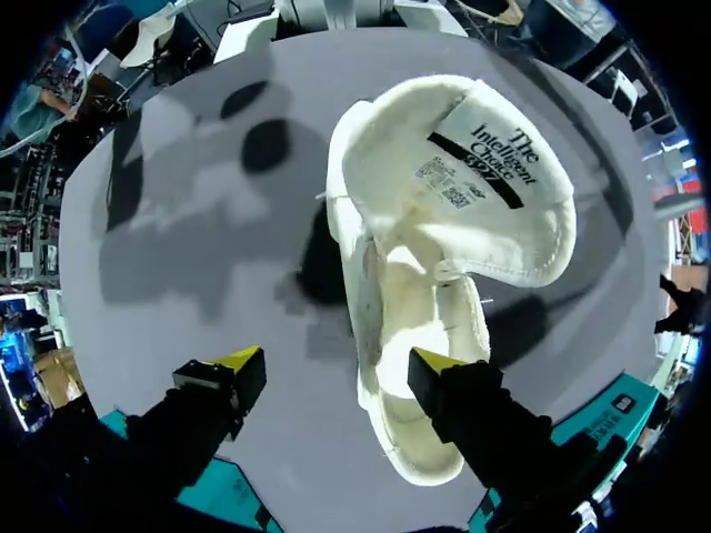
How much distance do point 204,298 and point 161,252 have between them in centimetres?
9.0

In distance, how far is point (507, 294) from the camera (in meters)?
0.20

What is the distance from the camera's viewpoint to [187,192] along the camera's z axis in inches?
8.57

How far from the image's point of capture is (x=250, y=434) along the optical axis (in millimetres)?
222

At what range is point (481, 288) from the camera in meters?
0.20

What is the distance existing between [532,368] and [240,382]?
11.82 inches

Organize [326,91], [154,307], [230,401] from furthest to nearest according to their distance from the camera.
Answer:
[154,307]
[326,91]
[230,401]

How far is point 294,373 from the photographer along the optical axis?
215 mm

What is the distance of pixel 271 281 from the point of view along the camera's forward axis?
0.21 m

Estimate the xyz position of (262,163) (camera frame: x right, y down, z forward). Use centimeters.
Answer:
(-8.6, -10.3, 21.1)

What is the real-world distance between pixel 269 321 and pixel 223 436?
163 millimetres

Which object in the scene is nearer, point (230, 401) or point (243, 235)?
point (230, 401)

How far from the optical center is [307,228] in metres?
0.21

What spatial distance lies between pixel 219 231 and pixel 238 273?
0.162ft

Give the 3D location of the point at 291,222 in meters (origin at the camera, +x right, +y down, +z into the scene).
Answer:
(-0.052, -0.040, 0.211)

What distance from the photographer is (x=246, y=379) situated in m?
0.08

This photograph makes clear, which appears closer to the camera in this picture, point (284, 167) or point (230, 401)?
point (230, 401)

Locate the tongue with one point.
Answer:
[467,189]
